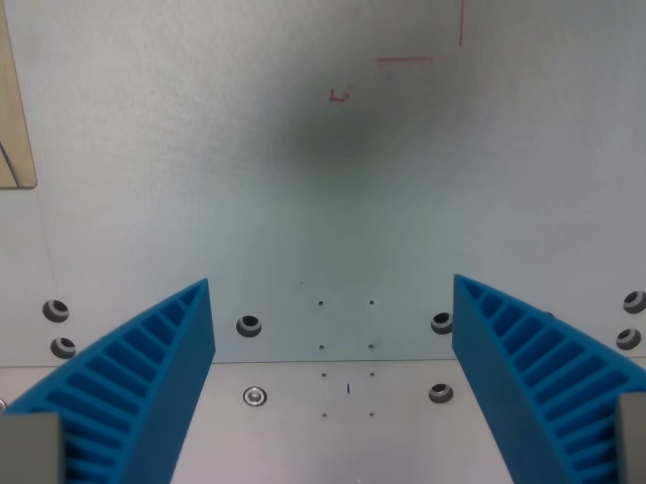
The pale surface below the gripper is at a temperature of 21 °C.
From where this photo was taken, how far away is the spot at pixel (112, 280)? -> Approximately 0.423 metres.
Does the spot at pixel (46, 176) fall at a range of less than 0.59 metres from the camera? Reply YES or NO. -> YES.
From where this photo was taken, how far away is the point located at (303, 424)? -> Approximately 0.489 metres.
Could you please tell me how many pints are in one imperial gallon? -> Eight pints
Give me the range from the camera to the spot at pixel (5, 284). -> Approximately 0.423 metres.
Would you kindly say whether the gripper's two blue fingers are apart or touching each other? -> Apart
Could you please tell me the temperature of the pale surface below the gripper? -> The pale surface is at 21 °C.
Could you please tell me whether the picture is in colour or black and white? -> In colour
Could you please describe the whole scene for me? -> Two blue, ribbed gripper fingers reach in from the lower corners over a pale, flat surface with round holes and small dots. There are a few thin red marks near the top and part of a tan, wood-like piece at the left edge. Nothing is held between the fingers.
